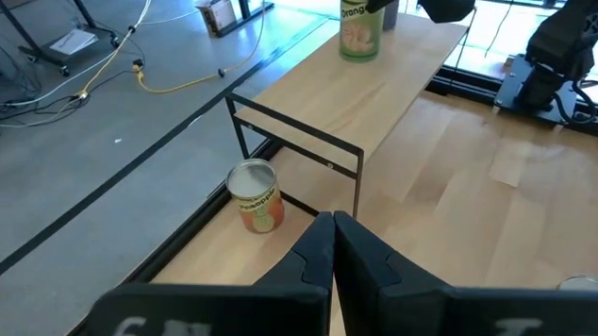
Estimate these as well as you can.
how far pixel (170, 182) from pixel (520, 169)
Measure in metres. Roughly is fine. Number only.
1.6
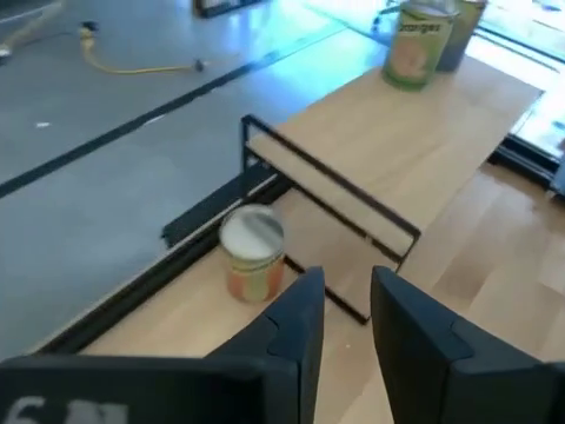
how far pixel (84, 184) from pixel (27, 176)
Measure in metres. Roughly is fine. Number only.
0.2
